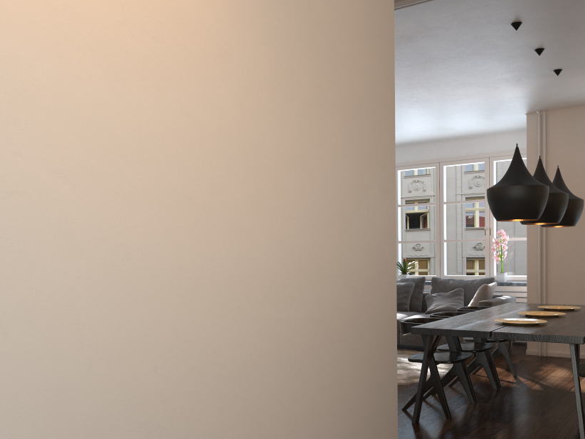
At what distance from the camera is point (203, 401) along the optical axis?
5.55 ft

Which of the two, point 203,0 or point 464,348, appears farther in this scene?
point 464,348

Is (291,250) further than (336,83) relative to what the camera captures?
No

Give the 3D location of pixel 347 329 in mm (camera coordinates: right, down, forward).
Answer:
(211, 419, 2388)

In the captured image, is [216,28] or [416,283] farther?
[416,283]

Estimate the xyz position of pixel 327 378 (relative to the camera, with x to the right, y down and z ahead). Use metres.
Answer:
(0.13, 0.58, 2.25)

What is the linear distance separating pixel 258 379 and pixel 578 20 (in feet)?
12.7

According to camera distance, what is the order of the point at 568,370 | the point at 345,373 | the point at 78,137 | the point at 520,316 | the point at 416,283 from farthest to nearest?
the point at 416,283, the point at 568,370, the point at 520,316, the point at 345,373, the point at 78,137

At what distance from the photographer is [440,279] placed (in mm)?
8299

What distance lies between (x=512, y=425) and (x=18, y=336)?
3.84 m

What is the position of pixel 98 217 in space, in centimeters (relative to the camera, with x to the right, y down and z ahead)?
(-44, 0, 143)

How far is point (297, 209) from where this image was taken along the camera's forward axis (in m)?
2.13

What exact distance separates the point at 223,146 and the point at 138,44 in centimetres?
38

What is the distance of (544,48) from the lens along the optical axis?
5.16 meters

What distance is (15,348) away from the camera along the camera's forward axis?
1.23 m

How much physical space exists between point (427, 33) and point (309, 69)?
2.80 metres

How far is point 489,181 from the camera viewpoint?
861 centimetres

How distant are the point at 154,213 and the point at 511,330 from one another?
315 centimetres

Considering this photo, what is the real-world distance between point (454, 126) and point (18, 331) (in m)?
7.46

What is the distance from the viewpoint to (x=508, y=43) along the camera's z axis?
501cm

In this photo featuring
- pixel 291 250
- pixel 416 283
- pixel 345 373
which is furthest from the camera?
pixel 416 283

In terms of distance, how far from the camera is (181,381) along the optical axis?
162 centimetres

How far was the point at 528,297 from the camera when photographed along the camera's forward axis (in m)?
7.33
